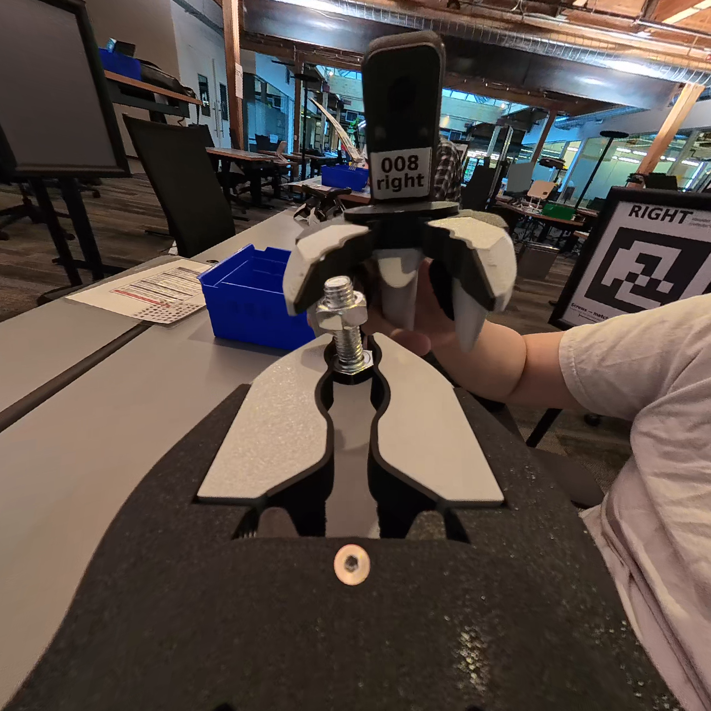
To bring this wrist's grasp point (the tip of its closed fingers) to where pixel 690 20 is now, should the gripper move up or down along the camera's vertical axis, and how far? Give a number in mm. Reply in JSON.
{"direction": "up", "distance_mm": 4288}

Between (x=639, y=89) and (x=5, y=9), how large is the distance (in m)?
7.252

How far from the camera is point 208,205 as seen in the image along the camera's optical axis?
1.233 meters

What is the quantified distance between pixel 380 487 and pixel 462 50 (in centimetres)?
667.3

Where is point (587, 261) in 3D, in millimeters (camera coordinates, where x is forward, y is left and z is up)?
(676, -525, 212)

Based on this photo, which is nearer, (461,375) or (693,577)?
(693,577)

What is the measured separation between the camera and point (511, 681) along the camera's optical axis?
38 mm

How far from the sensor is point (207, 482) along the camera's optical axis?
2.59 inches

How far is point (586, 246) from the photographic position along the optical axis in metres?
0.673

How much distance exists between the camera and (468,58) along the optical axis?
4.583 meters

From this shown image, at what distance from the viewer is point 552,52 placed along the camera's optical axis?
13.612ft

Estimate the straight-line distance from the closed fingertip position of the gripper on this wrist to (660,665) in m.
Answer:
0.352

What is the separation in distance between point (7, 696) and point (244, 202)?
5.541 meters

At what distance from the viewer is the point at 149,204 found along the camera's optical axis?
13.008 ft

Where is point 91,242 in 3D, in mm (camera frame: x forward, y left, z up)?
(775, 686, 293)

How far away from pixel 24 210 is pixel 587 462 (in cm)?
442.0

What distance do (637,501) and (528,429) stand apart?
1.365 m

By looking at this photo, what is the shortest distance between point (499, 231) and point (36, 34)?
96.8cm

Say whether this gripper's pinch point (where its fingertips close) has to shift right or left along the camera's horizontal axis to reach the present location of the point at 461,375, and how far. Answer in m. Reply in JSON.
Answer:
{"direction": "right", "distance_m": 0.144}

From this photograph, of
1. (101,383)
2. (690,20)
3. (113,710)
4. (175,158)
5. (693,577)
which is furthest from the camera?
(690,20)

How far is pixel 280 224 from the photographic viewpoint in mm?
1355

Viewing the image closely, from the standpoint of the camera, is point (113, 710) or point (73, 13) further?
point (73, 13)

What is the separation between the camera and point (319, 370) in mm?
101

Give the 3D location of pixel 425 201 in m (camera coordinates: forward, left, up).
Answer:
(0.210, -0.049, 0.108)

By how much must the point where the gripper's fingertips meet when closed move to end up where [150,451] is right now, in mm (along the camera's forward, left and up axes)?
(158, 207, -106)

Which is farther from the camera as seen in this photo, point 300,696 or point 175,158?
point 175,158

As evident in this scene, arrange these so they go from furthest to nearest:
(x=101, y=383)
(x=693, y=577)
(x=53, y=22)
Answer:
1. (x=53, y=22)
2. (x=101, y=383)
3. (x=693, y=577)
